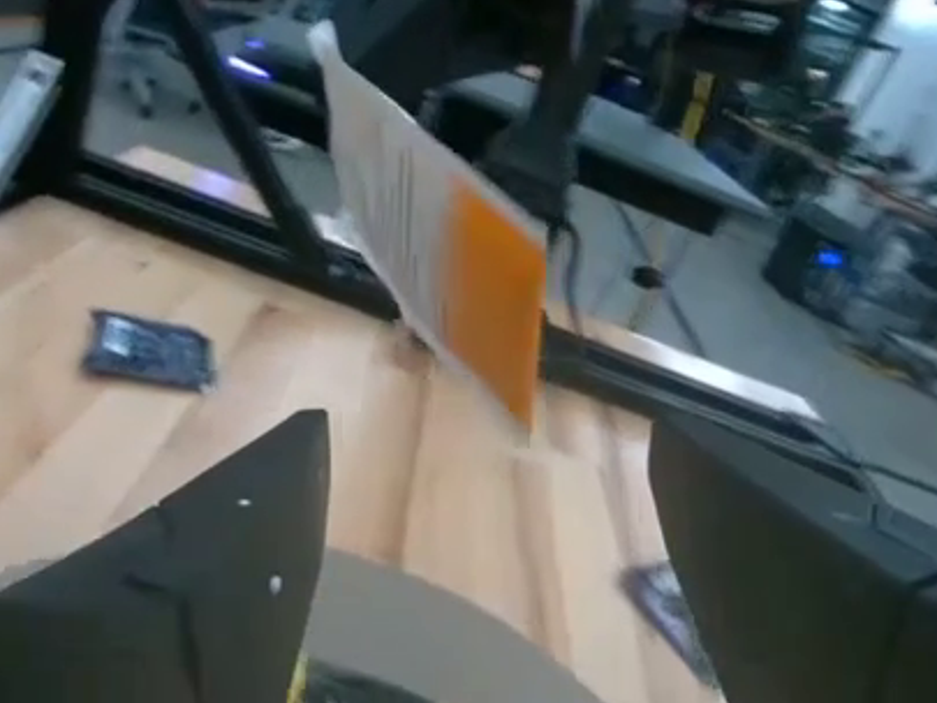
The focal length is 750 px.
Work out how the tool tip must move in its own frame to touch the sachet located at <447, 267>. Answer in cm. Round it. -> 1 to the left, 2 up, 4 forward
